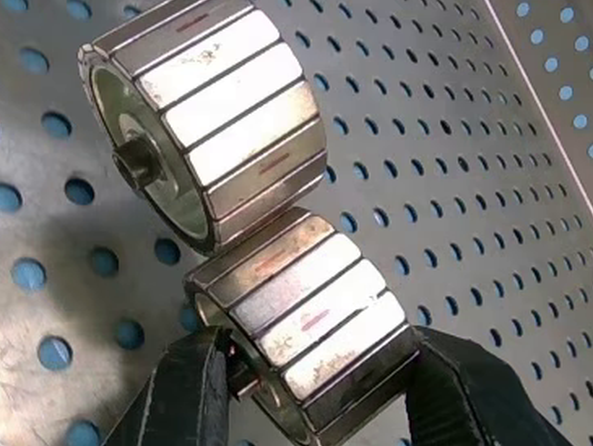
Which is nearer in depth, the spot at [582, 279] or the spot at [290, 396]?
spot at [290, 396]
Say whether the spot at [536, 375] sits closer to the lens than the spot at [218, 257] does. (Y/N)
N
Measure the spot at [30, 339] to the spot at [218, 257], straight line. Report lengths in mm. Number only.
34
Find the distance between the spot at [457, 248] and the camera. Report lengths in mm. Number only.
202
Kindly provide the distance between the spot at [457, 248] and the spot at [536, 375]. Report lengths in mm. Number only.
49
How far away from the viewer does the spot at [304, 259] sit? Report lengths in mm. Number only.
97
Find the depth of the spot at [30, 339]. Report lengths in mm. Number only.
100
